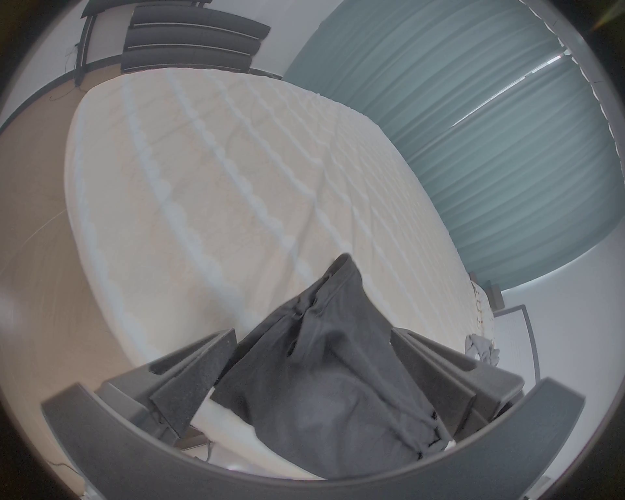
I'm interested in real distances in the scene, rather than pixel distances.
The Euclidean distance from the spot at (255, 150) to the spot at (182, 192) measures 11.5 cm.
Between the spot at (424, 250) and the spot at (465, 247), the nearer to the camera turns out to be the spot at (424, 250).
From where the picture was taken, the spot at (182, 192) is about 12.5 cm away.
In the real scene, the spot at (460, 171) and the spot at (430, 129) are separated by 42.1 cm, point to point.
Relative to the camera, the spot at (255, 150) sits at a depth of 19.7 cm.
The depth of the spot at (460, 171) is 102.3 cm.
